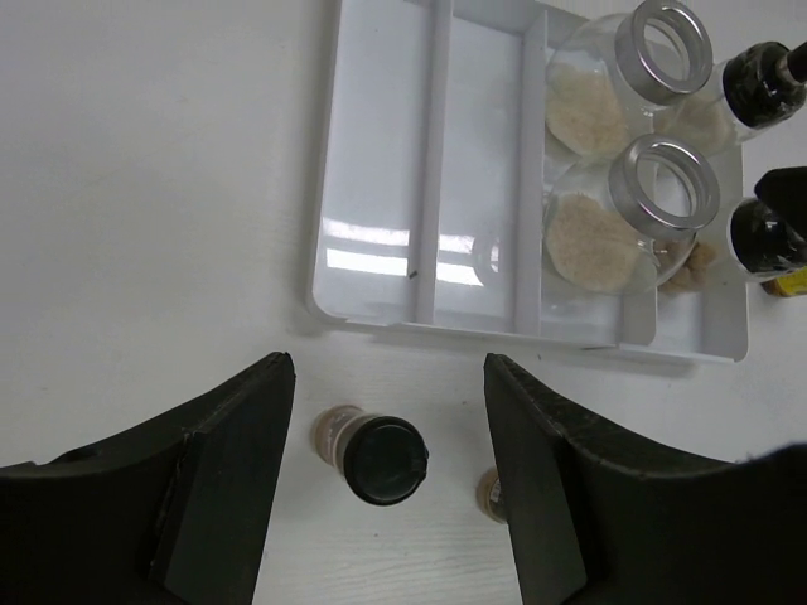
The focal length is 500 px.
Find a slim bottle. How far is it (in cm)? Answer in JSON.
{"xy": [754, 91], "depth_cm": 34.4}
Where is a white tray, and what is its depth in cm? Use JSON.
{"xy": [441, 164], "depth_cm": 35.2}
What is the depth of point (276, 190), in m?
0.33
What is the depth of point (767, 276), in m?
0.35
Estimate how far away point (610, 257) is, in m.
0.34
